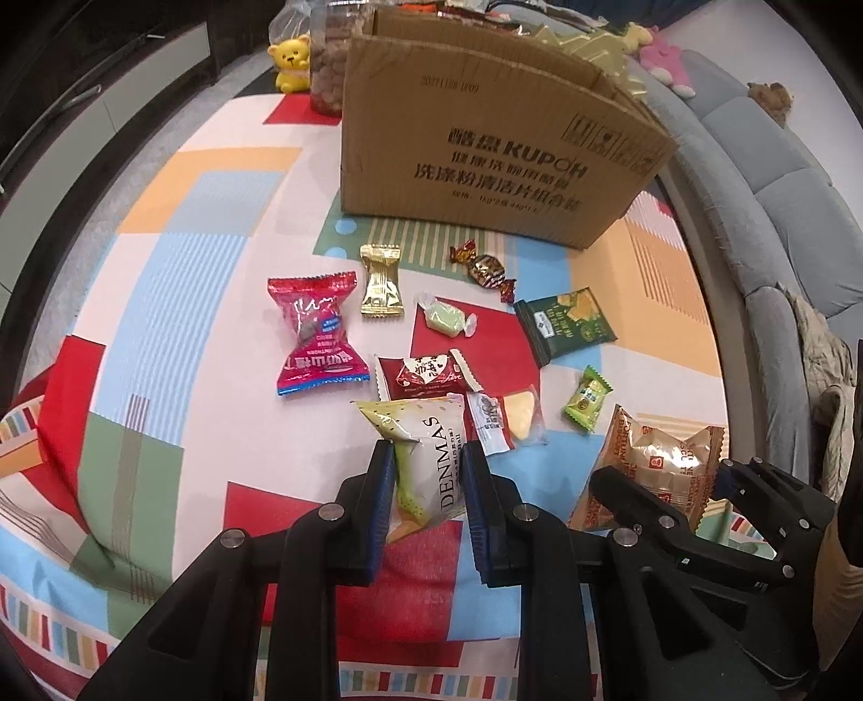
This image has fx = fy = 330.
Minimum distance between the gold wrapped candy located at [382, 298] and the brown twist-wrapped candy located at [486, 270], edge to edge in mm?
approx. 39 millimetres
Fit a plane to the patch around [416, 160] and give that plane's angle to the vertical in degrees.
approx. 3°
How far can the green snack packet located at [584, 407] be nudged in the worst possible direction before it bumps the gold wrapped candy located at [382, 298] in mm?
approx. 134 millimetres
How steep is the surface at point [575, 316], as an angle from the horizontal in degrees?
approx. 2°
